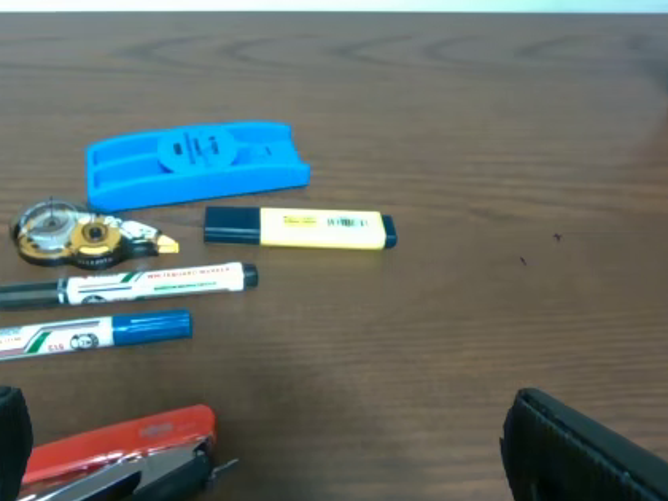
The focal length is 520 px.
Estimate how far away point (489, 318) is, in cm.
28.4
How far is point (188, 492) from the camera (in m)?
0.207
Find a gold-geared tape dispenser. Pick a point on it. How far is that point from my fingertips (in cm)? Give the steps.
Where the fingertips would meet: pixel (257, 417), depth ≈ 9.5 cm
Gold-geared tape dispenser: pixel (62, 234), depth ≈ 30.2 cm
Ahead = object depth - fingertip depth = 30.2 - 9.5 = 20.7 cm
Right of the fingertips ≈ -11.6 cm
Down from the fingertips ≈ -3.4 cm
Distance = sqrt(ahead^2 + right^2 + down^2) = sqrt(20.7^2 + (-11.6)^2 + (-3.4)^2) = 24.0 cm
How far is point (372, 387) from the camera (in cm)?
25.2
